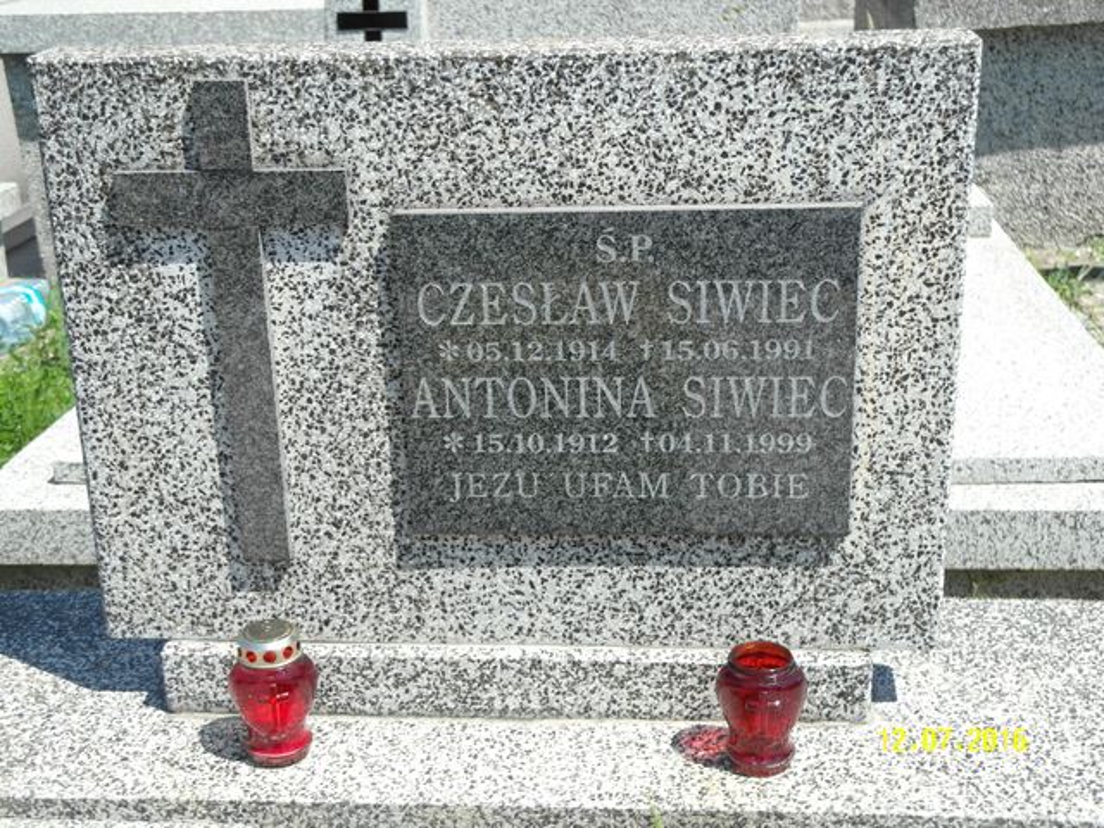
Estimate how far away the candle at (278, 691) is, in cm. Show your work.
Opposite edges: (273, 618), (273, 766)
Physical span ~ 13.5 cm
Apparent span = 766 - 618 = 148 px
Focal length ~ 1560 px
Distance from the camera = focal length * physical span / apparent span = 1560 * 13.5 / 148 = 142.3 cm
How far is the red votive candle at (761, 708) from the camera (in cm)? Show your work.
Opposite edges: (761, 640), (761, 776)
Physical span ~ 12.1 cm
Apparent span = 776 - 640 = 136 px
Distance from the camera = focal length * physical span / apparent span = 1560 * 12.1 / 136 = 138.8 cm
